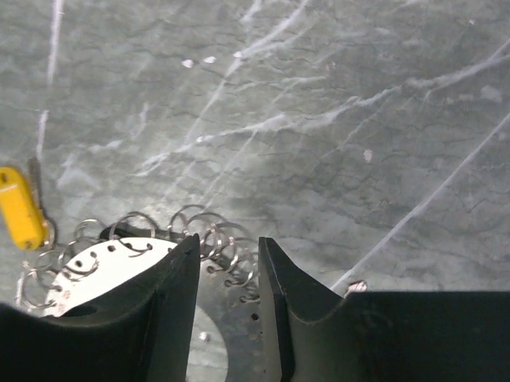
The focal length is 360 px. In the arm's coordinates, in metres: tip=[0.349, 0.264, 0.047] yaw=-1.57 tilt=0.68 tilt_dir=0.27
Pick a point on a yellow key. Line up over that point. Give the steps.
Yellow key: at (22, 213)
Where the gripper would land: (247, 221)
Gap right in the picture ~ -0.125 m
Gap up in the picture ~ -0.001 m
Picture right, in the arm's axes = (cos(yaw), sin(yaw)) = (cos(-1.57), sin(-1.57)) = (0.001, -1.000)
Picture up, in the arm's axes = (-sin(yaw), cos(yaw)) = (1.000, 0.001)
Move = gap right * picture right + gap up * picture up = -0.125 * (0.001, -1.000) + (-0.001) * (1.000, 0.001) = (-0.001, 0.125) m
Target = tip + move = (0.349, 0.264) + (-0.001, 0.125) = (0.348, 0.389) m
Distance to move = sqrt((-0.001)**2 + 0.125**2) = 0.125 m
Lined up before the move (within 0.02 m)? 0.125 >= 0.02, so no
